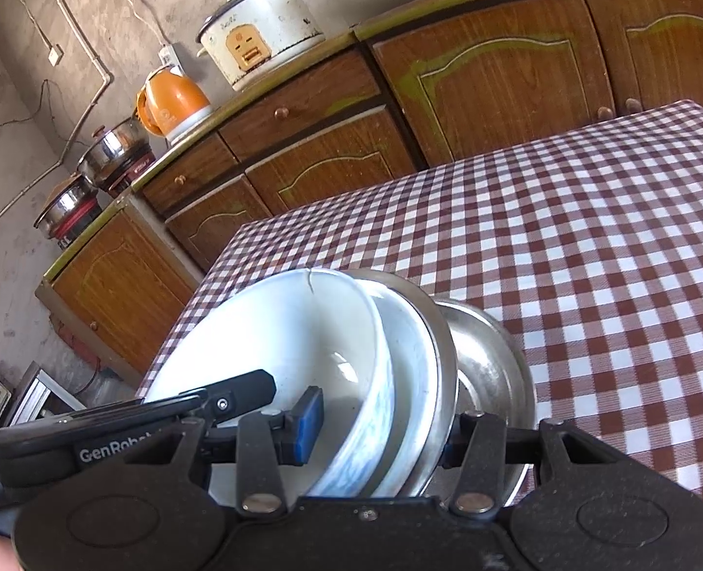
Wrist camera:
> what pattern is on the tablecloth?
brown and white checks
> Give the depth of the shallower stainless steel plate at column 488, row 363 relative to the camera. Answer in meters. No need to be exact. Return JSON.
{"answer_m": 0.21}
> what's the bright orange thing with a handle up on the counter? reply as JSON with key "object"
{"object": "kettle"}
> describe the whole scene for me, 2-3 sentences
A black gripper is at a stack of bowls, with a white one in front and shiny metal ones behind, over a table with a checked cloth. Behind it are brown wooden cabinets with an orange kettle and a white cooker-like pot on top. More metal pots sit at the left against a rough grey wall.
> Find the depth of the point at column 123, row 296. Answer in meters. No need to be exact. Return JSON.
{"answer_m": 1.00}
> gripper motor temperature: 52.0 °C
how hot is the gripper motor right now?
52.0 °C
